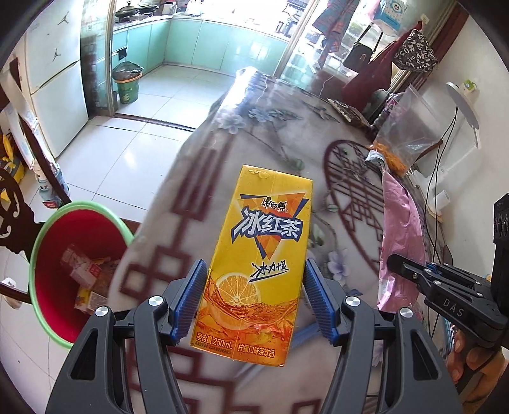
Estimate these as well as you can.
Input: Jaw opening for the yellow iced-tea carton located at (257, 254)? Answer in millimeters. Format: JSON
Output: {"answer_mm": 55}
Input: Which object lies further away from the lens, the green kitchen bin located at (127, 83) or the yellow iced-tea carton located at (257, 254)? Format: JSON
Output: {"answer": "green kitchen bin"}
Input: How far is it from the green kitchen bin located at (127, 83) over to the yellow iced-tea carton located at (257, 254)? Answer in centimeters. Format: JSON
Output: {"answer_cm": 189.7}
